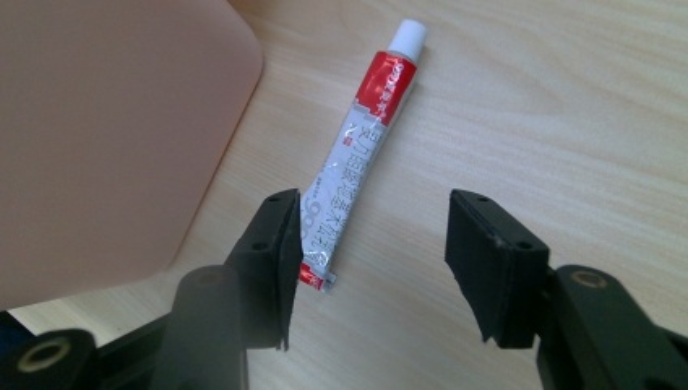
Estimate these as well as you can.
Taking 2.9 inches as the threshold, is the tube beyond it from the camera? Return a boolean.
Answer:
true
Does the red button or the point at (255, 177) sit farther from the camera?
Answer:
red button not visible
